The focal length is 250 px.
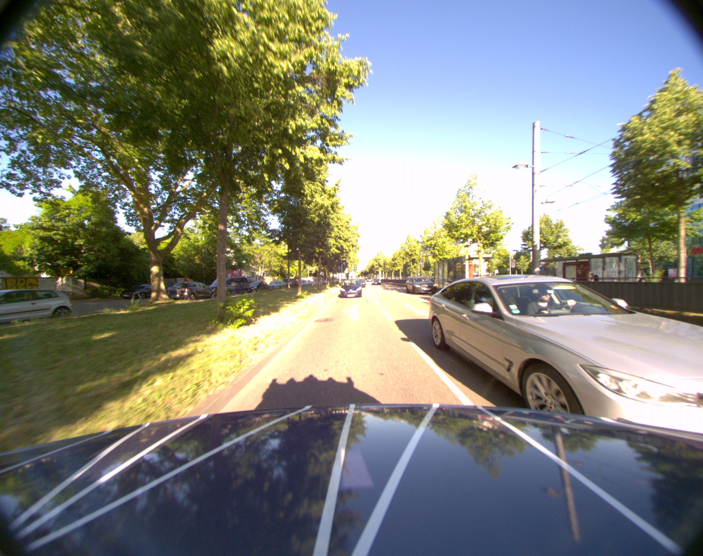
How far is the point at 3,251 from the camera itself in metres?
22.8

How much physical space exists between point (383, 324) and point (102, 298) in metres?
28.5

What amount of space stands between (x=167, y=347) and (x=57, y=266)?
2628 cm

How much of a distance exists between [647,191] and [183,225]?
20792 millimetres

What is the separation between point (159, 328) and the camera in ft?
24.6

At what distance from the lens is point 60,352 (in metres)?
5.16

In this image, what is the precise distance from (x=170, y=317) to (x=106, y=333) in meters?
2.81

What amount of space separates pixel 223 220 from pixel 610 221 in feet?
79.7

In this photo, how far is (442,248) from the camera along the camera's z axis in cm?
2484

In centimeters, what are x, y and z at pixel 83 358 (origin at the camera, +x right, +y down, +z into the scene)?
(-531, 153, 486)

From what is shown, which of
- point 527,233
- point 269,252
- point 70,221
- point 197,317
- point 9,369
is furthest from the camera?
point 269,252

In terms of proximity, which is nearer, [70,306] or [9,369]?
[9,369]

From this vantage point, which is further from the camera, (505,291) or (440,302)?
(440,302)

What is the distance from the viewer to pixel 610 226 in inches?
682

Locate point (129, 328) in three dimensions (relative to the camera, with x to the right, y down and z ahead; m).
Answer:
(-6.78, 1.45, 7.49)

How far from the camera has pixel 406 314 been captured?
1069 cm

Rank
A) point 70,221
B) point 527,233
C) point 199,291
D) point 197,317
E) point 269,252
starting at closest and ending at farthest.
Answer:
1. point 197,317
2. point 199,291
3. point 70,221
4. point 527,233
5. point 269,252

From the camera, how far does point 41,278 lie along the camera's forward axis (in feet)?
63.6

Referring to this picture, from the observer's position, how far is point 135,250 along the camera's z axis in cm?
2401

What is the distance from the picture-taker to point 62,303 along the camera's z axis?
10.9 meters

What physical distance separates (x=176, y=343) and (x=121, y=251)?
82.4ft

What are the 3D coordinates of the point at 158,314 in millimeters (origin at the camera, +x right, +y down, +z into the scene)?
(-8002, 1386, 10142)

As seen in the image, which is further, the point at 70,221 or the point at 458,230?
the point at 70,221
